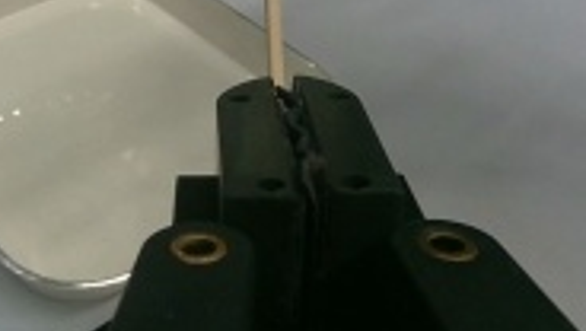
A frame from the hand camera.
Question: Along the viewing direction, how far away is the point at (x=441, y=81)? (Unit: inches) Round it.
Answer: 13 in

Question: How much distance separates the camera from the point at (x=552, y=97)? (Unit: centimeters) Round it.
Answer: 35 cm

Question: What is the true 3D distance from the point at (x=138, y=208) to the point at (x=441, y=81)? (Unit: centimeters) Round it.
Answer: 17 cm

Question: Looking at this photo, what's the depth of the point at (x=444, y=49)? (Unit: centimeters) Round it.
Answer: 35 cm

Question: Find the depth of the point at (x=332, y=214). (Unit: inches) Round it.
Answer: 3 in

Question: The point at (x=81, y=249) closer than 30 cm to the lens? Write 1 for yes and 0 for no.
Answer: 1

